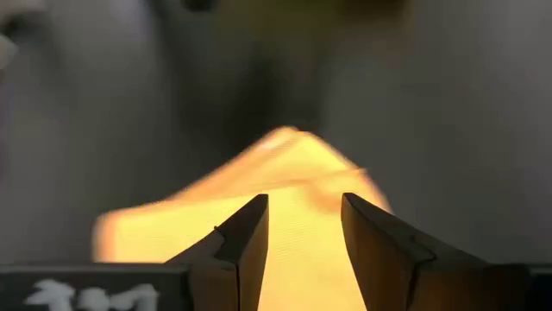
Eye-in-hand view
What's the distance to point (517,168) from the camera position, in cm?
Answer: 19.9 centimetres.
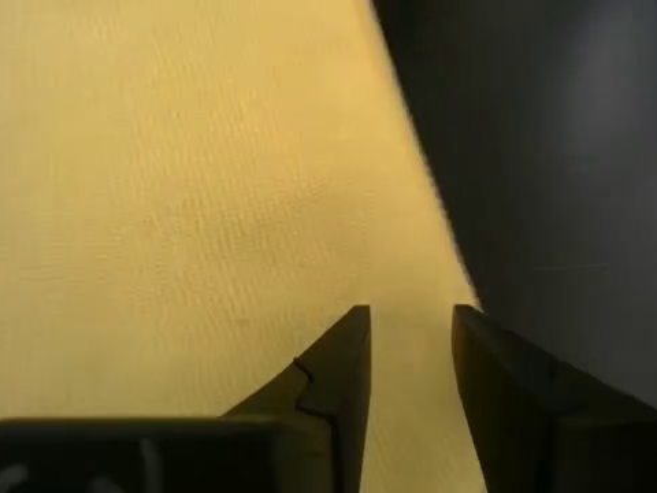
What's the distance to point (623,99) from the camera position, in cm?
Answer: 16.8 centimetres.
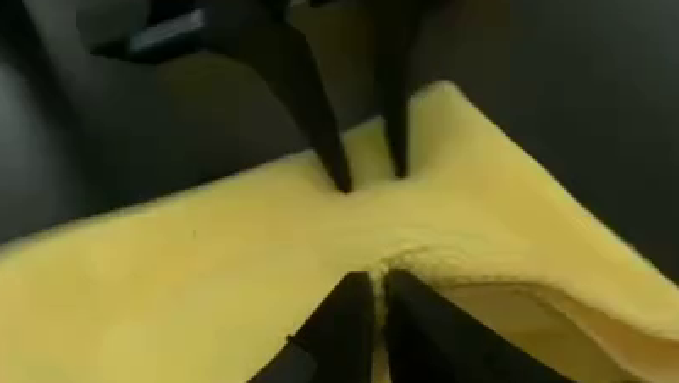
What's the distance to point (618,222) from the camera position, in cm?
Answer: 19.8 centimetres.
